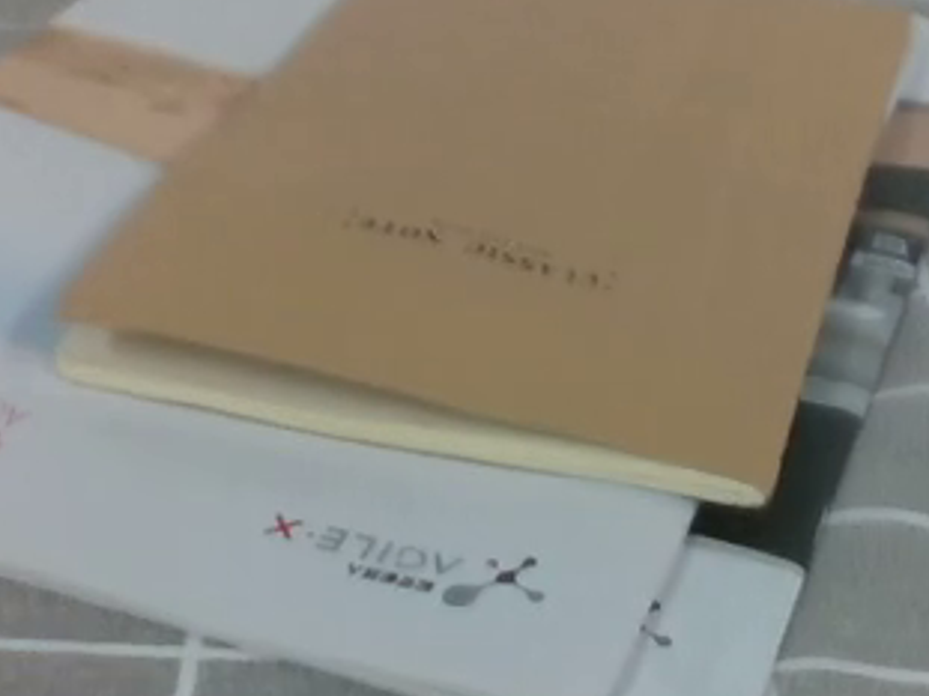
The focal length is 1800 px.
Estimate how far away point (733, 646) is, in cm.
30.8
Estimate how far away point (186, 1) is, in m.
0.49
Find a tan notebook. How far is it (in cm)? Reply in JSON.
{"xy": [521, 219], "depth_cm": 38.7}
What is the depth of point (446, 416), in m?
0.34
